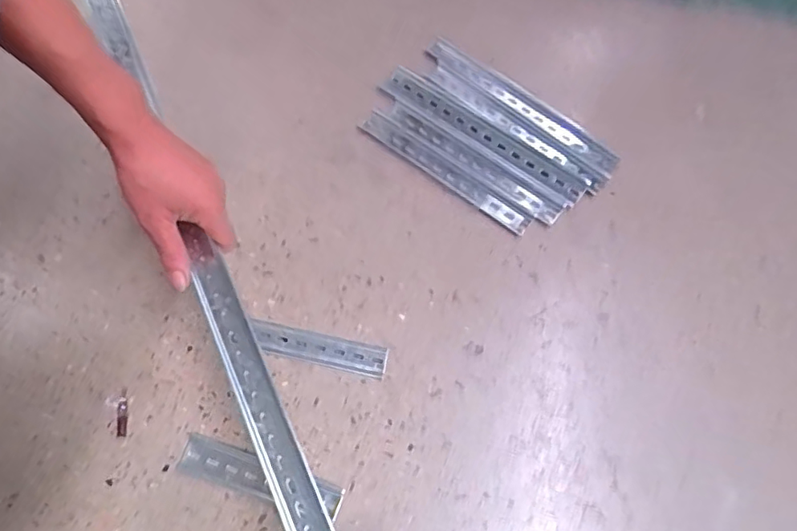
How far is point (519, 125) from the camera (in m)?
0.683
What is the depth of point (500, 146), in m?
0.673
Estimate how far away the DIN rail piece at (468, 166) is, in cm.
67.7
